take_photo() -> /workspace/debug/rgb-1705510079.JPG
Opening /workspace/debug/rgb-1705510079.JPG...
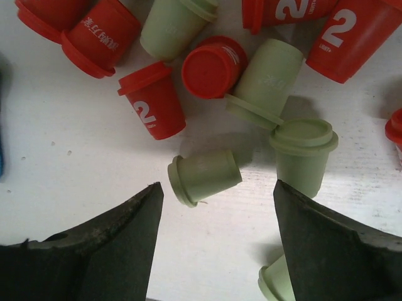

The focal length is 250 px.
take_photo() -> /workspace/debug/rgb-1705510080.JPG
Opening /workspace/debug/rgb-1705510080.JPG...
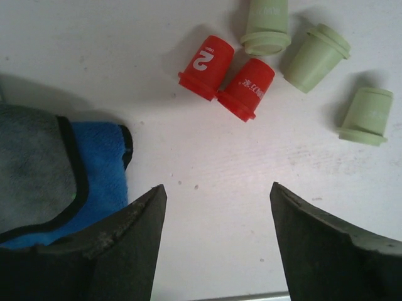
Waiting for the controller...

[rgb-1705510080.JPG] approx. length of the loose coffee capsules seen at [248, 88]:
45 mm.
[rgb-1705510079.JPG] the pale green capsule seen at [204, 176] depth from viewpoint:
155 mm.
